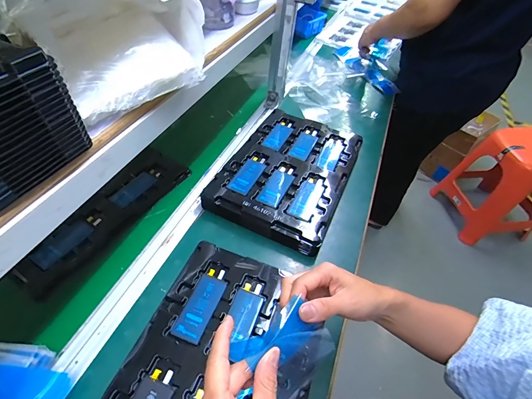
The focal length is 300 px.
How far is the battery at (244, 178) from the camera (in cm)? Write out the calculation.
Edge pixels: (256, 158), (231, 190)
Physical size ≈ 8.1 cm
Apparent size = √((256 - 231)² + (190 - 158)²) = 41 px
Distance = focal length · physical size / apparent size = 300 · 8.1 / 41 = 59.3 cm
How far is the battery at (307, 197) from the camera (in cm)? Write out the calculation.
Edge pixels: (319, 178), (296, 218)
Physical size ≈ 8.7 cm
Apparent size = √((319 - 296)² + (218 - 178)²) = 46 px
Distance = focal length · physical size / apparent size = 300 · 8.7 / 46 = 56.7 cm
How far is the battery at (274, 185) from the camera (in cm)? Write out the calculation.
Edge pixels: (284, 167), (259, 202)
Physical size ≈ 8.4 cm
Apparent size = √((284 - 259)² + (202 - 167)²) = 43 px
Distance = focal length · physical size / apparent size = 300 · 8.4 / 43 = 58.6 cm
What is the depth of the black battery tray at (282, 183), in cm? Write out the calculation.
Edge pixels: (304, 118), (255, 232)
Physical size ≈ 26.5 cm
Apparent size = √((304 - 255)² + (232 - 118)²) = 124 px
Distance = focal length · physical size / apparent size = 300 · 26.5 / 124 = 64.1 cm
